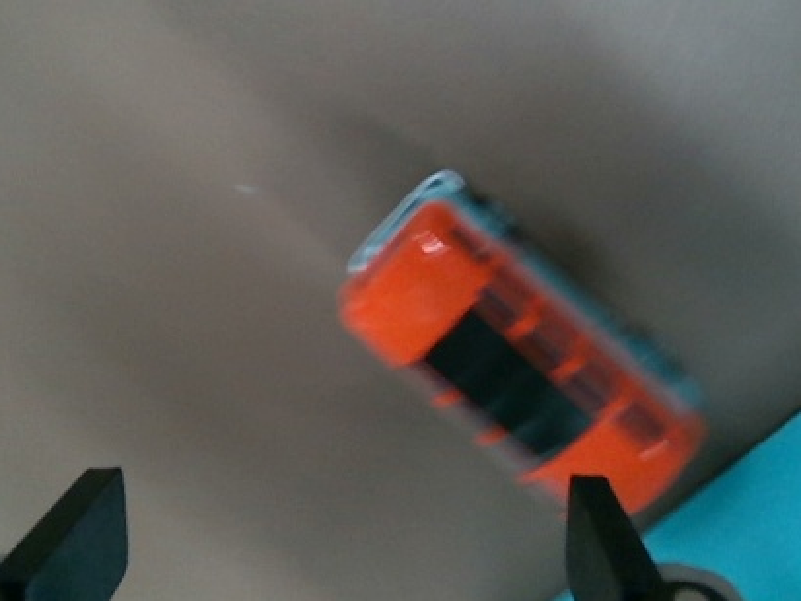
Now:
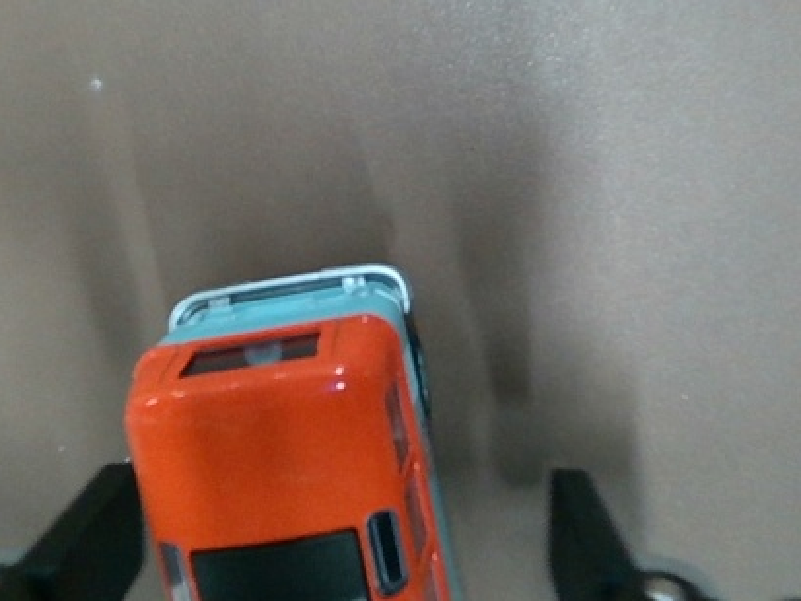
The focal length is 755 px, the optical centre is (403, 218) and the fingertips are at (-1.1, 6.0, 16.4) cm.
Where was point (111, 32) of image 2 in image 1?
[233, 158]
